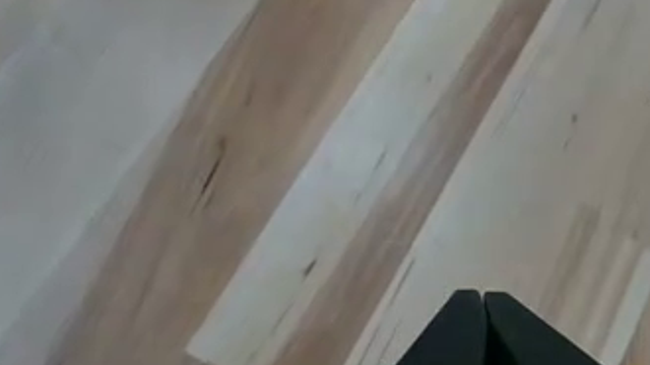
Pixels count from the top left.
The real-world distance between the spot at (534, 54) and the spot at (649, 247) is approximately 87 mm.
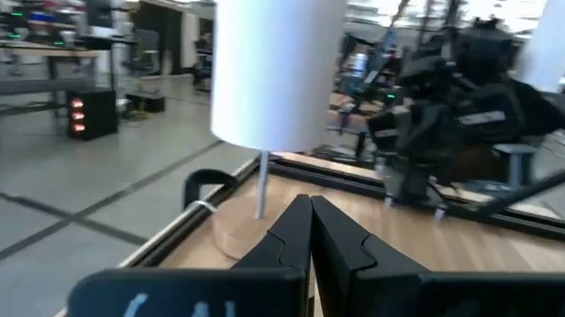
The real-world distance between the spot at (319, 308) and the spot at (286, 67) is approximately 291 mm.
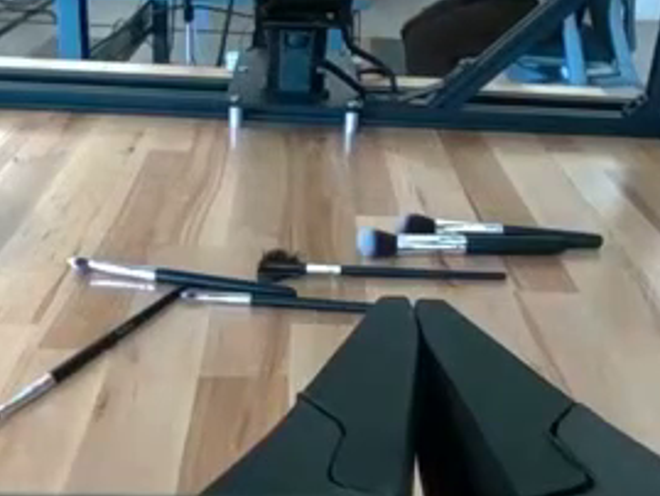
The real-world distance between the spot at (261, 386) and the spot at (504, 209) is approximately 280 mm.
